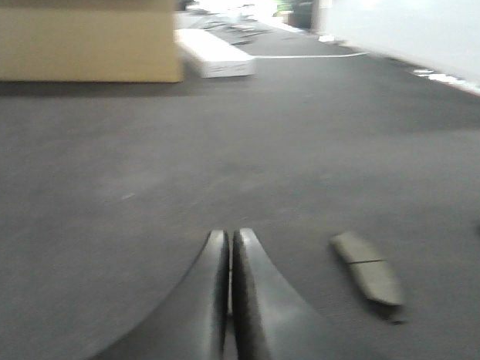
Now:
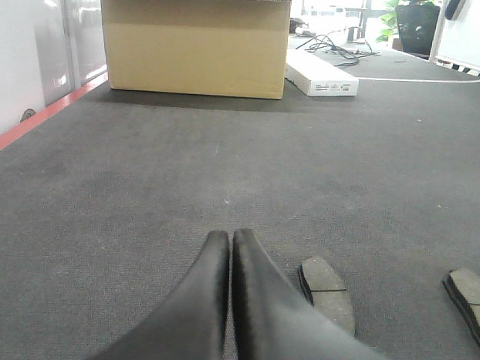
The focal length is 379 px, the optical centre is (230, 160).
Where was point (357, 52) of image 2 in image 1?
[251, 29]
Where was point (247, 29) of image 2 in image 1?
[136, 11]
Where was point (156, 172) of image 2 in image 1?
[47, 172]
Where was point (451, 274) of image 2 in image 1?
[337, 237]
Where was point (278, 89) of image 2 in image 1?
[174, 72]
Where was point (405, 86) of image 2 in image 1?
[295, 63]
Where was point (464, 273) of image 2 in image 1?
[348, 235]
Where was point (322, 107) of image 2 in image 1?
[220, 88]
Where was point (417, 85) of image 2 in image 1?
[305, 61]
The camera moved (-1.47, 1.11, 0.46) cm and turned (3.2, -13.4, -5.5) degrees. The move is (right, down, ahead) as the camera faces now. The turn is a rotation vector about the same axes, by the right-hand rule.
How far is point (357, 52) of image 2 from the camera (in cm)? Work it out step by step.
Same point in image 1: (251, 29)
Lens distortion: small
Without the rotation = (251, 29) rotated by (-3.2, 13.4, 5.5) degrees = (354, 54)
Parallax in x = 354 − 357 = -3 px, too small to triangulate
Estimated depth ≈ 190.9 cm
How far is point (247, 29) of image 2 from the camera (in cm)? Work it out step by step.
Same point in image 1: (136, 11)
Lens distortion: small
Without the rotation = (136, 11) rotated by (-3.2, 13.4, 5.5) degrees = (240, 35)
Parallax in x = 240 − 247 = -7 px, too small to triangulate
Estimated depth ≈ 92.1 cm
